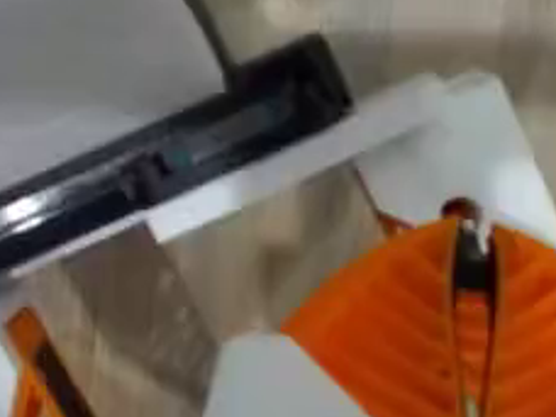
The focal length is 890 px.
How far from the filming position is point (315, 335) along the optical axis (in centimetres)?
16.5

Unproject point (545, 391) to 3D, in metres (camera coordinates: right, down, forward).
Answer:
(0.047, 0.033, 0.153)

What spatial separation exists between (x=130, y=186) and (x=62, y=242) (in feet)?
0.082

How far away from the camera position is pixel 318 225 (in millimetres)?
398

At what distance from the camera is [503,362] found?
0.159m

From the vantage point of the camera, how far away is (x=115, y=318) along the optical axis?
0.412 metres

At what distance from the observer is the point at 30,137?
181 millimetres

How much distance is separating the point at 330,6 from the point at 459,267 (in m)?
0.228

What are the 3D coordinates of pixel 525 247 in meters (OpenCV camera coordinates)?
(0.050, 0.008, 0.177)

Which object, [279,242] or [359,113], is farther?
[279,242]

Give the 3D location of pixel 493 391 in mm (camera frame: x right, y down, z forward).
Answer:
(38, 33, 155)

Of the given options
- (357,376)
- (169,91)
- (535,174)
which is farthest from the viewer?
(535,174)

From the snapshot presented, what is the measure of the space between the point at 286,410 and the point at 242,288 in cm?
25.9

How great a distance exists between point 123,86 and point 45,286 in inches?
9.78

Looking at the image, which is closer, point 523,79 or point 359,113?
point 359,113

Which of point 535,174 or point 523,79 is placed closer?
point 535,174

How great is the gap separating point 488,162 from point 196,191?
0.068m

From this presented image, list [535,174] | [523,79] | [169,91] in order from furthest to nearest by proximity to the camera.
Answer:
[523,79], [535,174], [169,91]

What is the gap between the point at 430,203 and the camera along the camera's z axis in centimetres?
21.1

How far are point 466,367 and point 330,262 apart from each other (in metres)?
0.239

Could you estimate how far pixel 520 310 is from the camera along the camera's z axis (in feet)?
0.545

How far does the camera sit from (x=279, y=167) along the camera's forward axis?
7.71 inches

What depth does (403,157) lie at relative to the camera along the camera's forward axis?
0.683 ft
